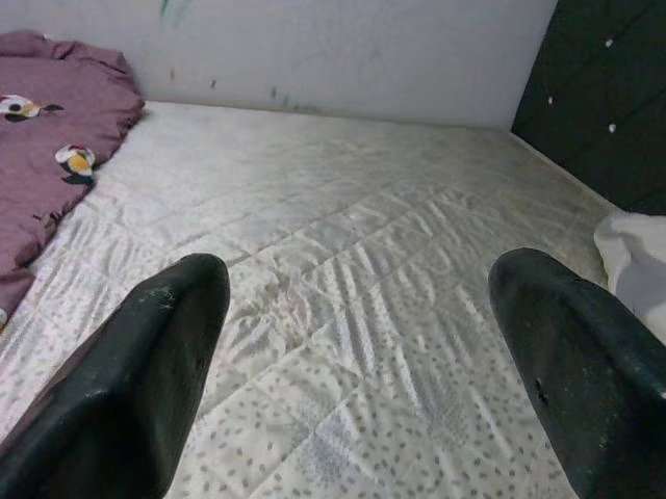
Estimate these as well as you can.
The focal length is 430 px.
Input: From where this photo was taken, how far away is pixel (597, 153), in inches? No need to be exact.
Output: About 44 inches
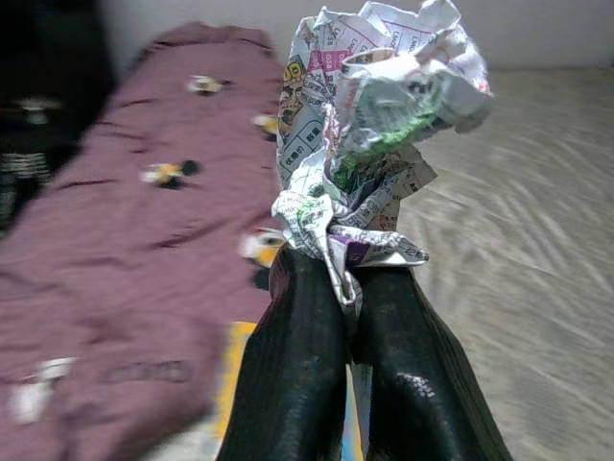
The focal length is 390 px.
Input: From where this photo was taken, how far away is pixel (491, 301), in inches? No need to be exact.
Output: About 23 inches
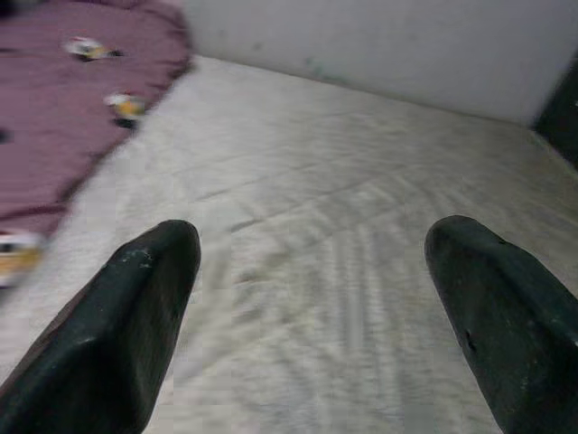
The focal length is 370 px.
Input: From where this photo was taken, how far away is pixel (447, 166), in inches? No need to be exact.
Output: About 37 inches
